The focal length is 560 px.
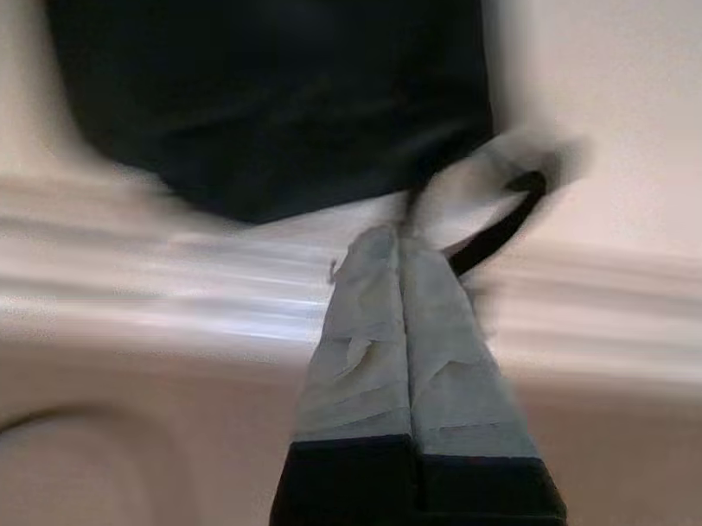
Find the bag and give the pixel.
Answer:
(274, 85)

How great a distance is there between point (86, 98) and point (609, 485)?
1.956 ft

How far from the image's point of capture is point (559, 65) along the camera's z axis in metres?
0.471

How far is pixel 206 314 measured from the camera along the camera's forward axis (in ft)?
1.400

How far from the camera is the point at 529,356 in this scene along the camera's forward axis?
1.559 ft

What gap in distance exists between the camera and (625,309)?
491mm

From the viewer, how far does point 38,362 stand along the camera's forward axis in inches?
18.46

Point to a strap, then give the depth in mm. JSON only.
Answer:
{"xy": [502, 227], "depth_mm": 457}

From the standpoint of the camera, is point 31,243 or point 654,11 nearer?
point 31,243

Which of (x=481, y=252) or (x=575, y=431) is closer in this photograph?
(x=481, y=252)

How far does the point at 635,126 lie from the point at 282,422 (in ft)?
1.331

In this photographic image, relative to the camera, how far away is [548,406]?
0.560m

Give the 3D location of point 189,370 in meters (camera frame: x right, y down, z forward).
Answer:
(-0.144, 0.096, 0.493)

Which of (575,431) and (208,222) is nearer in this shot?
(208,222)

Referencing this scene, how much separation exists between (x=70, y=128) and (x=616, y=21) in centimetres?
44.6

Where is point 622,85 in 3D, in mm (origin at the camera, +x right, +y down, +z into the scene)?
(230, -150, 483)

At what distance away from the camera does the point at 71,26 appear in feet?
1.187

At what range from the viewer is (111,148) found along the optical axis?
39.3cm

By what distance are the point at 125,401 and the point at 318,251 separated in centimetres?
22.1
